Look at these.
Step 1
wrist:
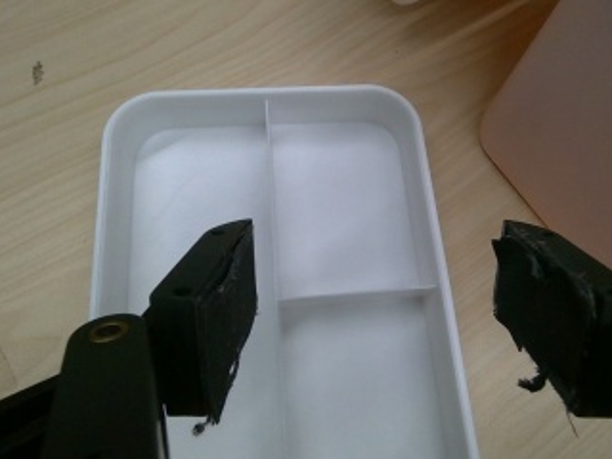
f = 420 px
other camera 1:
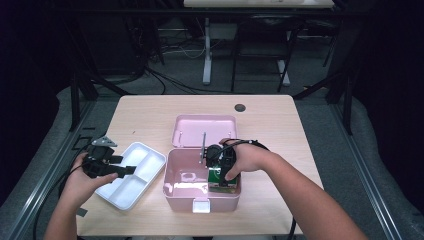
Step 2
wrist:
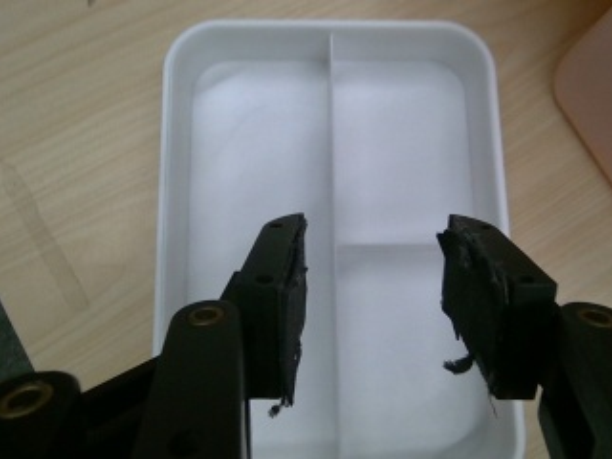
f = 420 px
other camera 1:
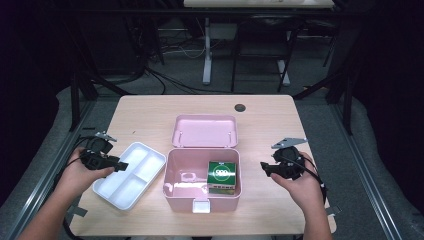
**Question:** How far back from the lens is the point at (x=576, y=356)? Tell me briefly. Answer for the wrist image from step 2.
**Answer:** The camera is 60mm from the point at (x=576, y=356).

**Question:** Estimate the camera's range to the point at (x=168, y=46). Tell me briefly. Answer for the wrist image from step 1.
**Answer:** About 259mm from the camera.

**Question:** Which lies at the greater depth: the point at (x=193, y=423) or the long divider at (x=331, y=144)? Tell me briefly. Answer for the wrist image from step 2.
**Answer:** The long divider at (x=331, y=144), by depth.

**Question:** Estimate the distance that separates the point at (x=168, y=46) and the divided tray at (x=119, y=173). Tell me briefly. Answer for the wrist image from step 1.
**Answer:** Best guess: 91mm.

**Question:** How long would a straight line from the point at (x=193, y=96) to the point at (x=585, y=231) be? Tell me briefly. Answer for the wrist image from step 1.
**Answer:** The distance is about 210mm.

